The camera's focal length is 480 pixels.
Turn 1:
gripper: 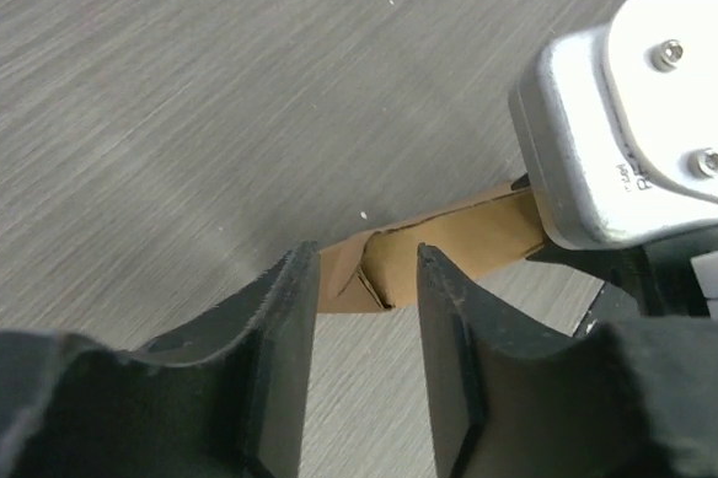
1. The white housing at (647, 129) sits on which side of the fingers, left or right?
From the hand's current position, the white housing at (647, 129) is to the right.
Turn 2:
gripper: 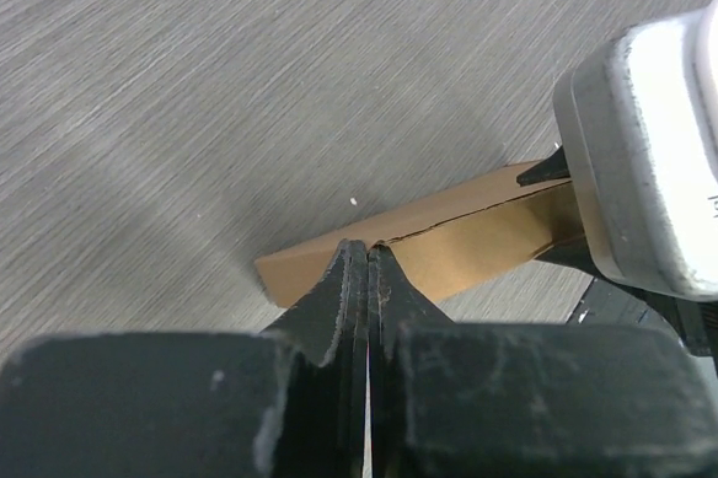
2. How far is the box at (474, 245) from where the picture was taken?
The box at (474, 245) appears at a camera distance of 18.3cm.
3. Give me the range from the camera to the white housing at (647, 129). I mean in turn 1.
The z-distance from the camera to the white housing at (647, 129) is 8.0cm.
